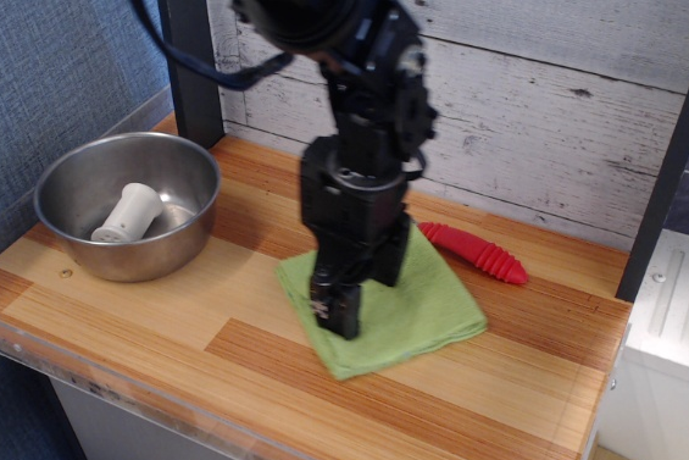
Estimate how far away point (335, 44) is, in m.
0.295
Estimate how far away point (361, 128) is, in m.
0.368
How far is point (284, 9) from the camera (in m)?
0.266
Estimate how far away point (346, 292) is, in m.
0.412
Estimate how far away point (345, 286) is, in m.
0.414
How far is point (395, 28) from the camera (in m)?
0.314
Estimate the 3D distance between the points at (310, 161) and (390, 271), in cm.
11.1
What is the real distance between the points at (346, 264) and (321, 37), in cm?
15.6
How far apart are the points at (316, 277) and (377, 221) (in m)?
0.048
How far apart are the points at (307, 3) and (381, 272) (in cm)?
24.7
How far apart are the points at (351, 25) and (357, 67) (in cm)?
1.7
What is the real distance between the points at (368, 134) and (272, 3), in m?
0.110
